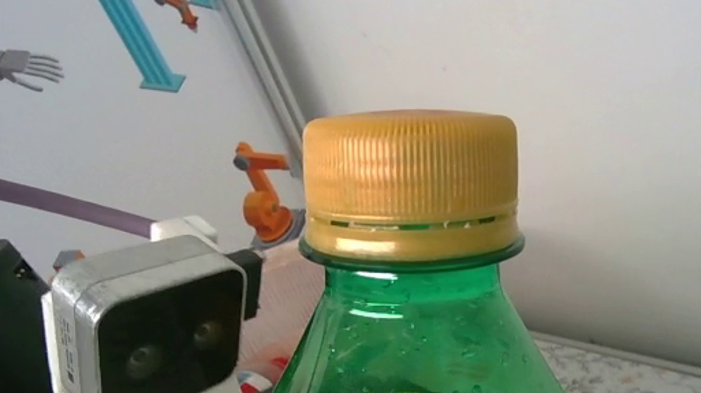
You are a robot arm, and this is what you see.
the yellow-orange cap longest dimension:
3.1 centimeters
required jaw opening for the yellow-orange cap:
2.0 centimeters
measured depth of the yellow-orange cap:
7.1 centimeters
